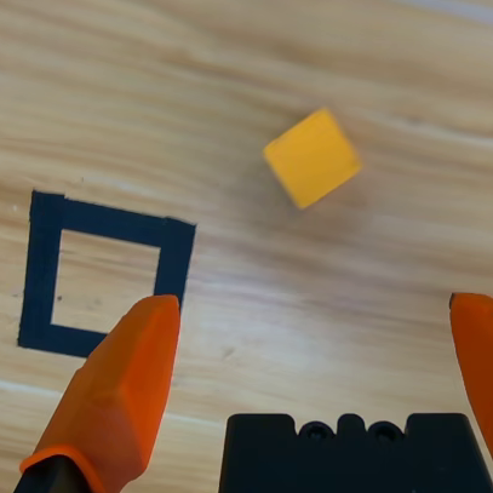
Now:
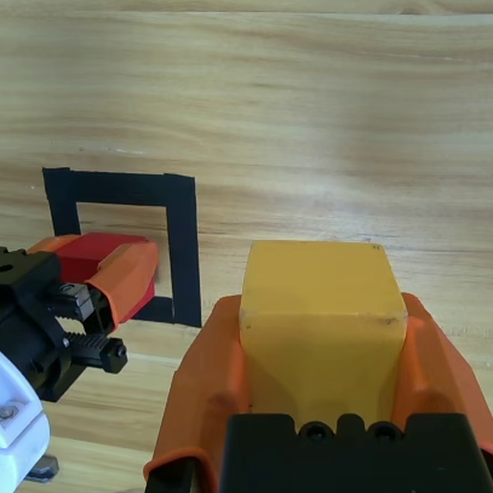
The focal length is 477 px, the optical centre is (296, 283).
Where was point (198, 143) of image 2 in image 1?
[206, 194]
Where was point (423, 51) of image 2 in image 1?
[420, 153]
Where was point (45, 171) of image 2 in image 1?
[35, 194]
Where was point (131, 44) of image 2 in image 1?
[161, 93]
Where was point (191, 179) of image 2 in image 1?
[193, 227]
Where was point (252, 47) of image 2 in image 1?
[276, 120]
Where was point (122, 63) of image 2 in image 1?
[148, 108]
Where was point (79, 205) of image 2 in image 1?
[64, 233]
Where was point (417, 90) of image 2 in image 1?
[411, 183]
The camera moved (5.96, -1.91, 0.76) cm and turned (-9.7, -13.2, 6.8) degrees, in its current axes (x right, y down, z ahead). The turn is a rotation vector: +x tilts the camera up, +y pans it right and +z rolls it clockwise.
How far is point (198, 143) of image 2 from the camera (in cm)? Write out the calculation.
In image 1: (206, 194)
Lens distortion: small
Without the rotation = (206, 194) rotated by (9.7, 13.2, -6.8) degrees = (300, 115)
Shift in x = 300 - 198 = 102 px
Pixels from centre = 300 - 296 = 4 px
Depth = (focal length * move right - pixels from centre * move ahead) / shift = (477 * 5.96 - 4 * 0.76) / 102 = (2842.92 - 3.04) / 102 = 2839.88 / 102 = 27.8 cm
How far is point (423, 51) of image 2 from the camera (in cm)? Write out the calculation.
In image 1: (420, 153)
Lens distortion: small
Without the rotation = (420, 153) rotated by (9.7, 13.2, -6.8) degrees = (536, 20)
Shift in x = 536 - 423 = 113 px
Pixels from centre = 536 - 296 = 240 px
Depth = (focal length * move right - pixels from centre * move ahead) / shift = (477 * 5.96 - 240 * 0.76) / 113 = (2842.92 - 182.4) / 113 = 2660.52 / 113 = 23.5 cm
